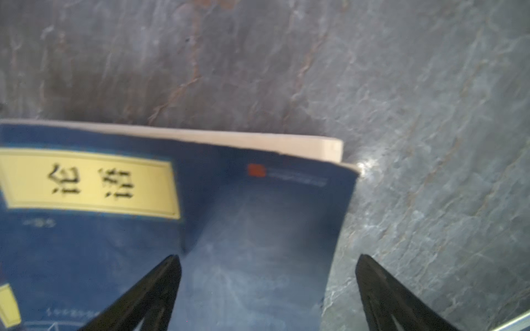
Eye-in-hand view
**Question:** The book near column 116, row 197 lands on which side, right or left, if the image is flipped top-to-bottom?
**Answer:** left

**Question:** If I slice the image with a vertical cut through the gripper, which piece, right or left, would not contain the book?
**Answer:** right

